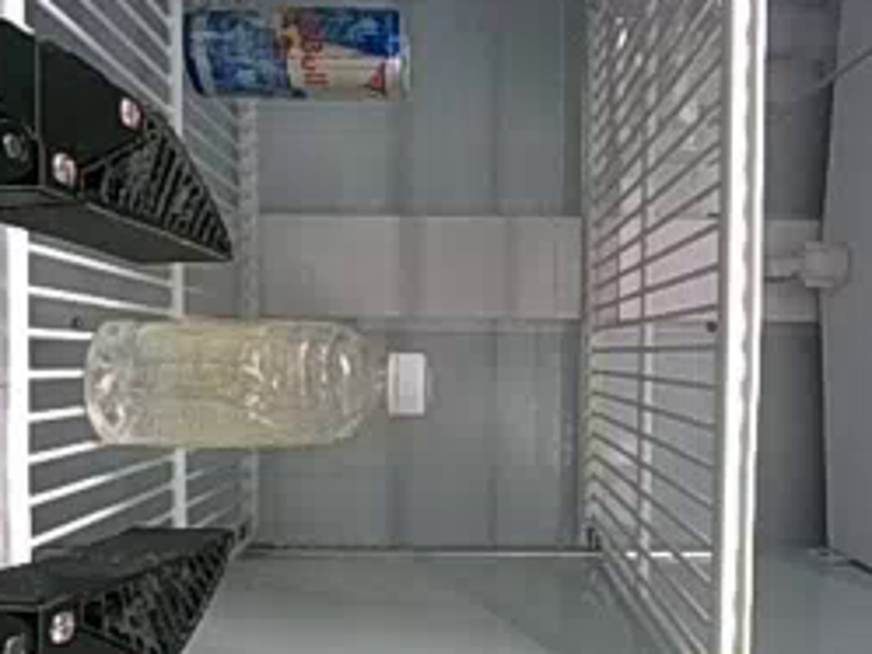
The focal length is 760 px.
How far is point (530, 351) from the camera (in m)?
0.636
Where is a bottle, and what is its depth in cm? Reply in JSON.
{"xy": [197, 382], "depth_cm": 33.8}
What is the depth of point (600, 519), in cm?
60.3
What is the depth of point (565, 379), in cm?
63.8
